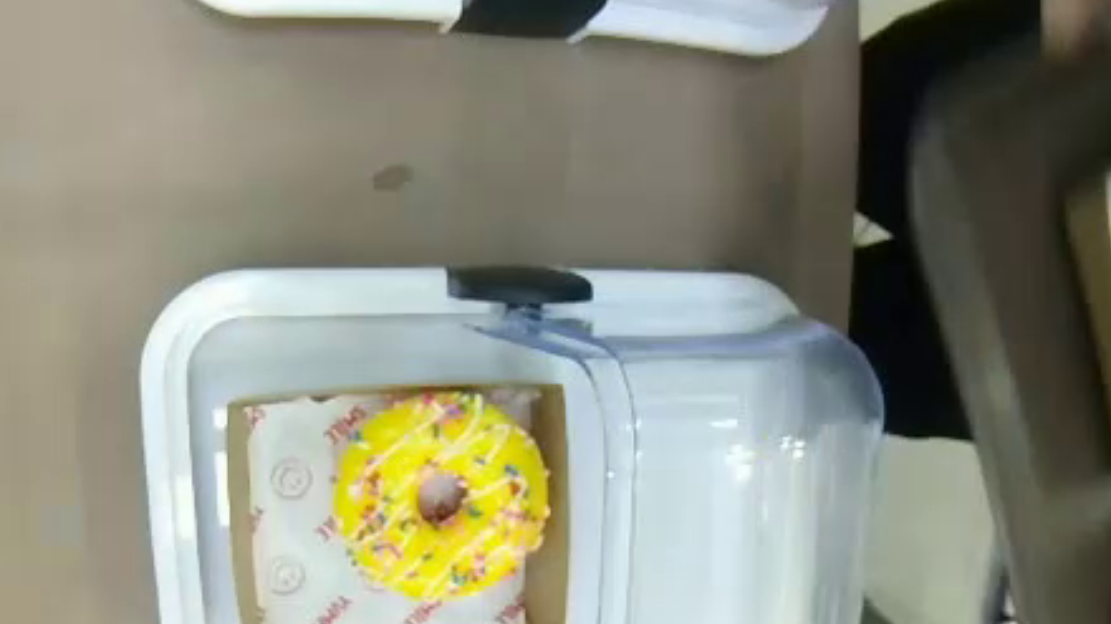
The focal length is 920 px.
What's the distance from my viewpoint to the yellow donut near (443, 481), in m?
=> That's 0.389 meters.
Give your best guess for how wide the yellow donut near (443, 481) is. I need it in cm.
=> 8.9 centimeters
